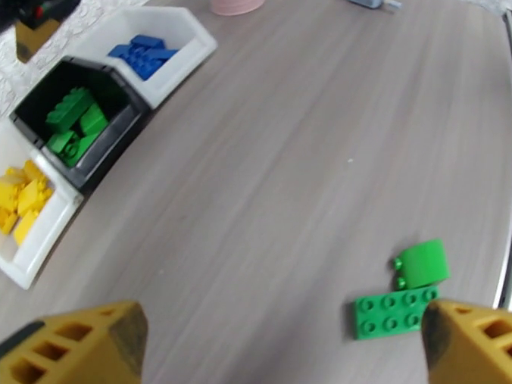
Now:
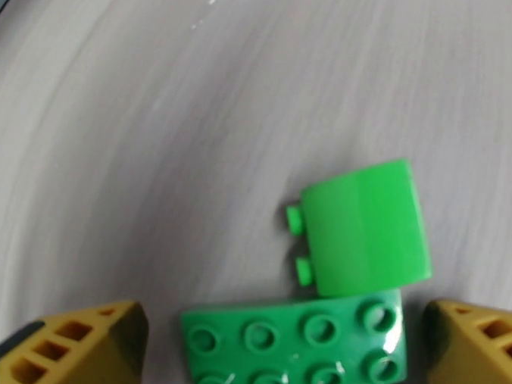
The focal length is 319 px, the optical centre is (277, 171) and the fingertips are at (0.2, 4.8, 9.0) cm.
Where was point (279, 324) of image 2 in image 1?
[396, 297]
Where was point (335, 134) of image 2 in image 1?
[411, 229]
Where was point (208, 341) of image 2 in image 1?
[370, 305]
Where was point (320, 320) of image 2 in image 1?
[410, 295]
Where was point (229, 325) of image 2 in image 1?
[377, 298]
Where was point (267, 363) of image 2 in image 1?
[391, 313]
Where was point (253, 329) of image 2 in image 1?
[387, 299]
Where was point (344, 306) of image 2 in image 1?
[418, 291]
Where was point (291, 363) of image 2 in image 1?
[399, 313]
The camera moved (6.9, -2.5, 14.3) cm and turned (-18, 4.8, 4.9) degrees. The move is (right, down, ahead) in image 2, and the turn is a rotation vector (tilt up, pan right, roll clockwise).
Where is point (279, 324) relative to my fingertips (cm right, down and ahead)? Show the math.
In image 1: (396, 297)
Lens distortion: too large to triangulate
Depth by eye: about 7.7 cm
Right of the camera: about 0.1 cm
Down from the camera: about 4.1 cm
From the fingertips = (right, down, depth) - fingertips = (0.1, 4.1, 7.7) - (0.2, 4.8, 9.0) = (-0.1, -0.7, -1.3) cm
If I closed now, would that point be between the fingertips? maybe
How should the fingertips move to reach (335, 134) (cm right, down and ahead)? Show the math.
In image 1: (411, 229)
Lens distortion: too large to triangulate
Depth by eye: about 10.9 cm
Right of the camera = (x - centre x) * depth / focal length = (335 - 277) * 10.9 / 319 = 2.0 cm
Down from the camera = (y - centre y) * depth / focal length = (134 - 171) * 10.9 / 319 = -1.3 cm
From the fingertips = (right, down, depth) - fingertips = (2.0, -1.3, 10.9) - (0.2, 4.8, 9.0) = (1.8, -6.1, 1.9) cm
If I closed now, would that point be between the fingertips? no
